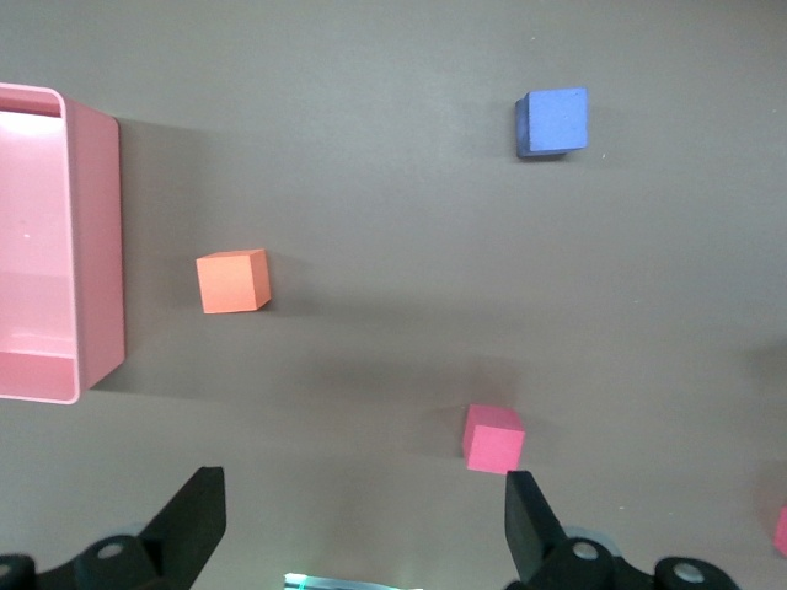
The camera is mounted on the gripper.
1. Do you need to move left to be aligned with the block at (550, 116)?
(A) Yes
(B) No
(B)
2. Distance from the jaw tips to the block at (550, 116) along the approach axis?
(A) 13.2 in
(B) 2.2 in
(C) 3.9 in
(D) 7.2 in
(A)
